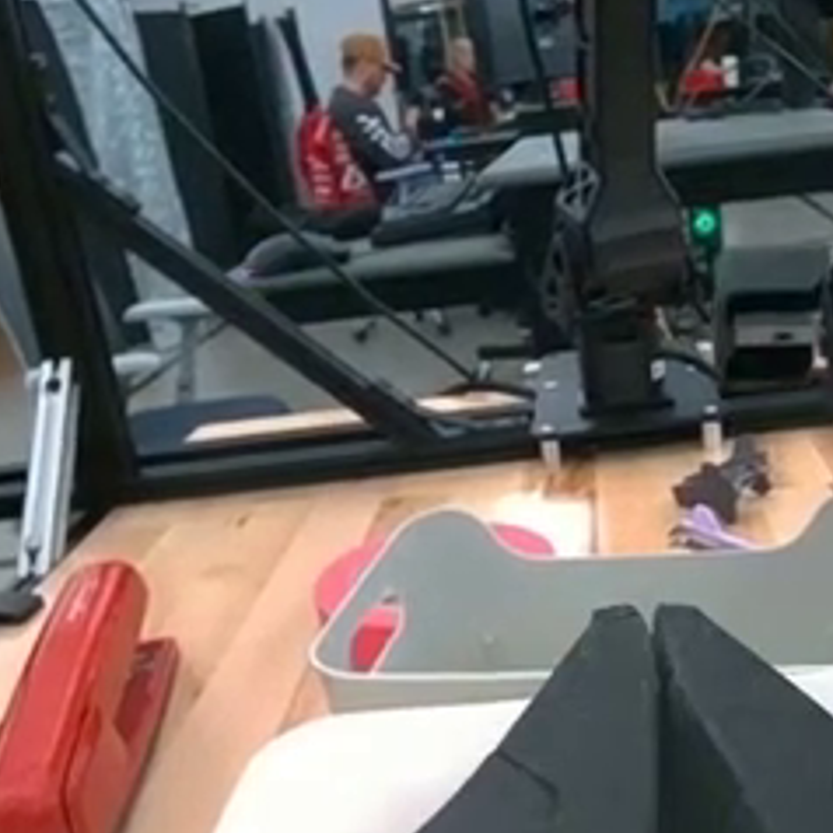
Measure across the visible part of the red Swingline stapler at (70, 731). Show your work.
Physical span ~ 5.8 cm
Opposite edges: (9, 707), (146, 761)
Span in pixels = sqrt((146 - 9)**2 + (761 - 707)**2) = 147 px
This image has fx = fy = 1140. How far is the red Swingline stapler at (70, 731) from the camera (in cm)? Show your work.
Distance from the camera = focal length * physical span / span in pixels = 1140 * 5.8 / 147 = 45.0 cm
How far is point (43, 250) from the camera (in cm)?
73.3
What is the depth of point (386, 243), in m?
1.347
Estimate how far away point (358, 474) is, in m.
0.780
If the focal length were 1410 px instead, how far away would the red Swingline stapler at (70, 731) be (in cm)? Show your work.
Distance from the camera = focal length * physical span / span in pixels = 1410 * 5.8 / 147 = 55.6 cm
